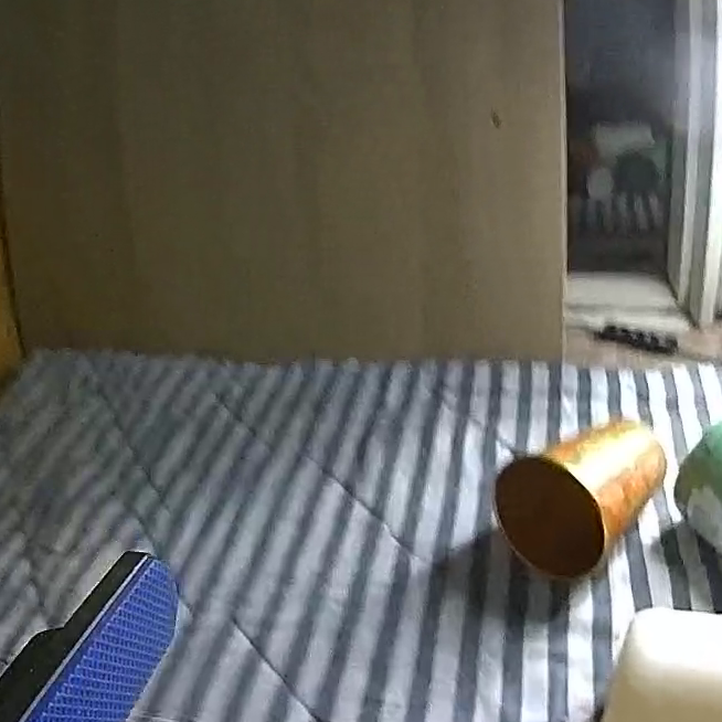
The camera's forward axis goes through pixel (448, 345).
> Using a camera-centered coordinate system with x right, y up, z forward, where is the copper cup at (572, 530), in cm?
6.5, -9.5, 36.5
